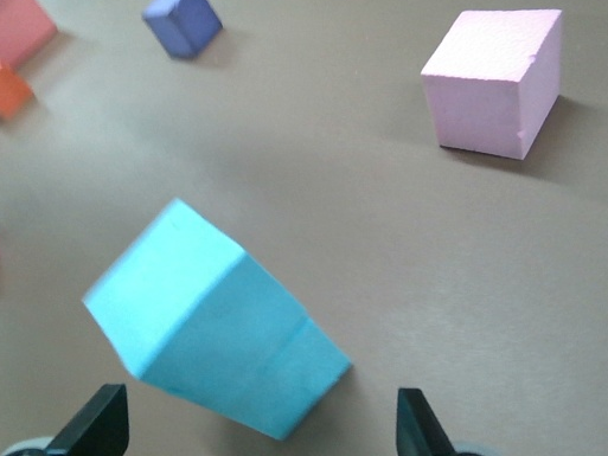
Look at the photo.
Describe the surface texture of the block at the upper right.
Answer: Slightly rough and finely grainy
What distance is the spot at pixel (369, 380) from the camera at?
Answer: 25.4 cm
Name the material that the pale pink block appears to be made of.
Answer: Foam
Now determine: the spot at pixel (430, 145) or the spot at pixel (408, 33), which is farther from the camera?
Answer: the spot at pixel (408, 33)
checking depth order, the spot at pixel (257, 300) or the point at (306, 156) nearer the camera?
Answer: the spot at pixel (257, 300)
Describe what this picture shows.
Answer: Several colored blocks, including light blue, pale pink, dark blue, red and orange ones, are spread on a plain grayish surface, with dark gripper tips at the bottom edge.
